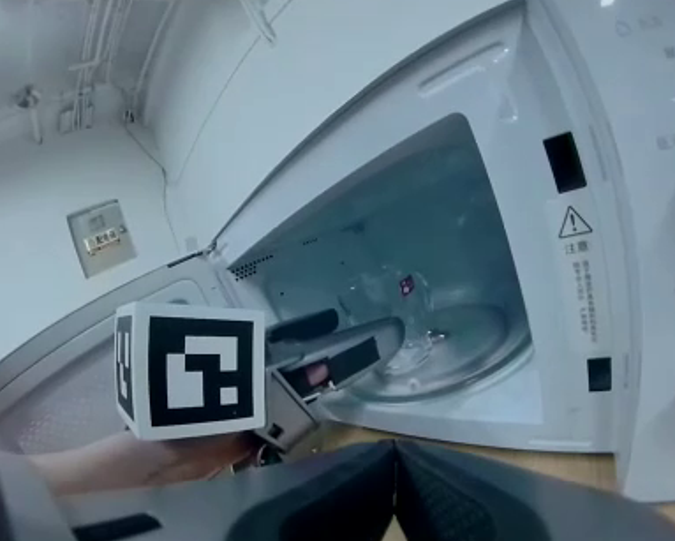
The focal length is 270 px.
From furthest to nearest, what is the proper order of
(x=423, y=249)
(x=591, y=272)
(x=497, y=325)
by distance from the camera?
(x=423, y=249)
(x=497, y=325)
(x=591, y=272)

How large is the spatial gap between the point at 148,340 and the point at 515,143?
0.585 feet

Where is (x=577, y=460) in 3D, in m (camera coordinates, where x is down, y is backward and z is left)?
(0.129, -0.106, -0.160)

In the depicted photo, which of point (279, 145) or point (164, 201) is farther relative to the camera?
point (164, 201)

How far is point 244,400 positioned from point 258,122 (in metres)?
1.607

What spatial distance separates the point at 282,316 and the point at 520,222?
11.75 inches

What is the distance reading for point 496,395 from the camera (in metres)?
0.165

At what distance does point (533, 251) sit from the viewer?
9.8 centimetres

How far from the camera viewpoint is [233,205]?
1.788 metres

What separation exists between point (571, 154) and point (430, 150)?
0.077 m

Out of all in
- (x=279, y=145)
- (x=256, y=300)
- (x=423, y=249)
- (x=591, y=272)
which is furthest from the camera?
(x=279, y=145)

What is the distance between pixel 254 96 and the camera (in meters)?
1.374

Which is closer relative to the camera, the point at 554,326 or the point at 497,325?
the point at 554,326

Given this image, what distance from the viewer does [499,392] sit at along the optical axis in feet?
0.547

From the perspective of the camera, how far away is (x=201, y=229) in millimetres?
2212

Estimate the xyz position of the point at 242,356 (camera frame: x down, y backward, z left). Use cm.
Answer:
(4.3, -13.2, 5.0)

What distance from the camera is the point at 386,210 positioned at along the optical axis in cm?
44.5

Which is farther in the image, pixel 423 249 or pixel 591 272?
pixel 423 249

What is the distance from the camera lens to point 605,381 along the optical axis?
8.3 cm

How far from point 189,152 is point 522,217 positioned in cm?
245.3

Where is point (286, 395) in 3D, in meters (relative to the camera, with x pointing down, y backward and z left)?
(0.072, -0.148, 0.032)

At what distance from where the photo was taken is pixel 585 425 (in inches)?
3.69

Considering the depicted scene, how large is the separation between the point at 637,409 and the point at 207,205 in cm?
233.9
